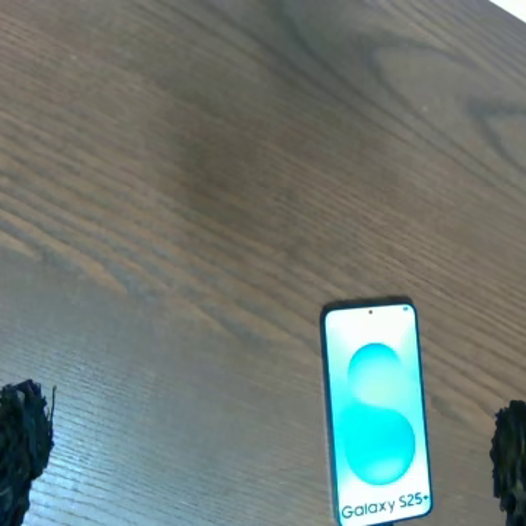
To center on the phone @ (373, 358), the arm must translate right.
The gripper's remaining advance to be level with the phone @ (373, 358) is 0.21 meters.
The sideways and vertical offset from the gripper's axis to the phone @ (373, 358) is 0.08 meters right and 0.14 meters down.
